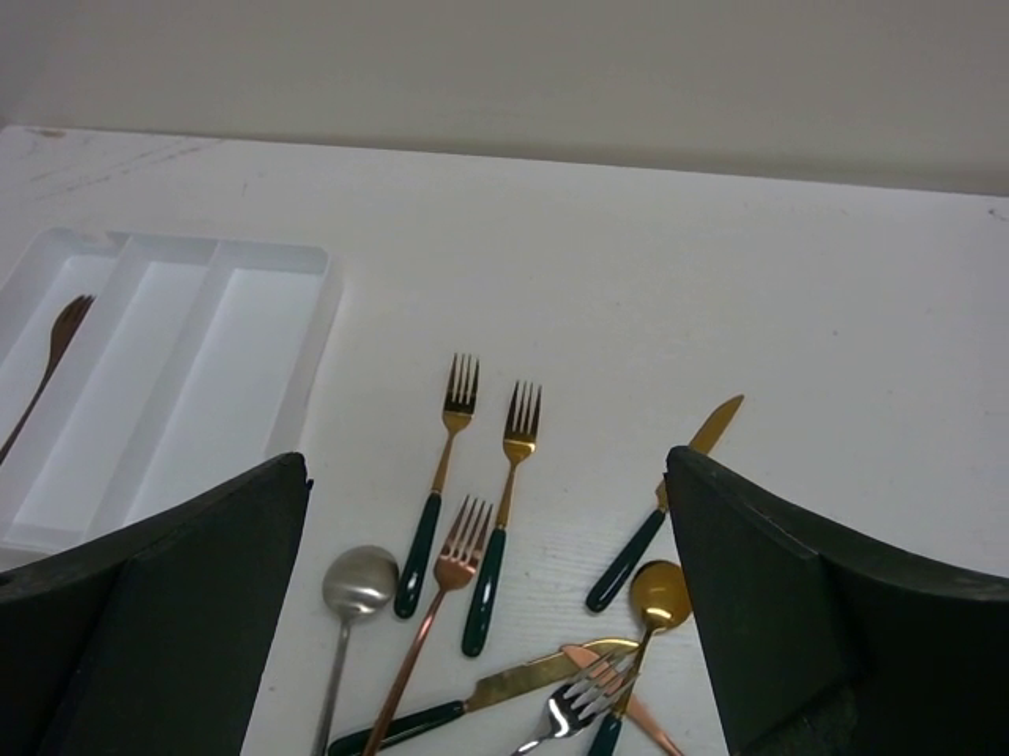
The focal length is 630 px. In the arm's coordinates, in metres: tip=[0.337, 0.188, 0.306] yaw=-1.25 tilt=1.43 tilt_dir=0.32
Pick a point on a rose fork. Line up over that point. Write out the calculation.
Rose fork: pixel (450, 558)
Where the gripper would land: (521, 652)
Offset right in the image ≈ -0.046 m
Offset up in the image ≈ 0.058 m
Image right, in the arm's axes = (cos(yaw), sin(yaw)) = (cos(-1.25), sin(-1.25)) = (0.315, -0.949)
Image up, in the arm's axes = (-sin(yaw), cos(yaw)) = (0.949, 0.315)
Move = offset right * image right + offset up * image up = -0.046 * (0.315, -0.949) + 0.058 * (0.949, 0.315) = (0.041, 0.062) m
Goal = tip + move = (0.337, 0.188) + (0.041, 0.062) = (0.378, 0.250) m
Length of the move = sqrt(0.041^2 + 0.062^2) = 0.074 m
Lined up before the move (within 0.02 m)? 0.074 >= 0.02, so no
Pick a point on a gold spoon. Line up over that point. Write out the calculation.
Gold spoon: pixel (661, 591)
Where the gripper would land: (521, 652)
Offset right in the image ≈ 0.090 m
Offset up in the image ≈ 0.033 m
Image right, in the arm's axes = (cos(yaw), sin(yaw)) = (cos(-1.25), sin(-1.25)) = (0.315, -0.949)
Image up, in the arm's axes = (-sin(yaw), cos(yaw)) = (0.949, 0.315)
Move = offset right * image right + offset up * image up = 0.090 * (0.315, -0.949) + 0.033 * (0.949, 0.315) = (0.060, -0.075) m
Goal = tip + move = (0.337, 0.188) + (0.060, -0.075) = (0.397, 0.113) m
Length of the move = sqrt(0.060^2 + (-0.075)^2) = 0.096 m
Lined up before the move (within 0.02 m)? 0.096 >= 0.02, so no
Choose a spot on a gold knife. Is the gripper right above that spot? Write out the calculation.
Gold knife: pixel (719, 422)
Where the gripper would land: (521, 652)
Offset right in the image ≈ 0.149 m
Offset up in the image ≈ 0.154 m
Image right, in the arm's axes = (cos(yaw), sin(yaw)) = (cos(-1.25), sin(-1.25)) = (0.315, -0.949)
Image up, in the arm's axes = (-sin(yaw), cos(yaw)) = (0.949, 0.315)
Move = offset right * image right + offset up * image up = 0.149 * (0.315, -0.949) + 0.154 * (0.949, 0.315) = (0.193, -0.093) m
Goal = tip + move = (0.337, 0.188) + (0.193, -0.093) = (0.530, 0.095) m
Length of the move = sqrt(0.193^2 + (-0.093)^2) = 0.214 m
Lined up (within 0.02 m)? 0.214 >= 0.02, so no
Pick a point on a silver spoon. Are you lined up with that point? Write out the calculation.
Silver spoon: pixel (360, 585)
Where the gripper would land: (521, 652)
Offset right in the image ≈ -0.102 m
Offset up in the image ≈ 0.040 m
Image right, in the arm's axes = (cos(yaw), sin(yaw)) = (cos(-1.25), sin(-1.25)) = (0.315, -0.949)
Image up, in the arm's axes = (-sin(yaw), cos(yaw)) = (0.949, 0.315)
Move = offset right * image right + offset up * image up = -0.102 * (0.315, -0.949) + 0.040 * (0.949, 0.315) = (0.006, 0.109) m
Goal = tip + move = (0.337, 0.188) + (0.006, 0.109) = (0.343, 0.297) m
Length of the move = sqrt(0.006^2 + 0.109^2) = 0.109 m
Lined up (within 0.02 m)? 0.109 >= 0.02, so no
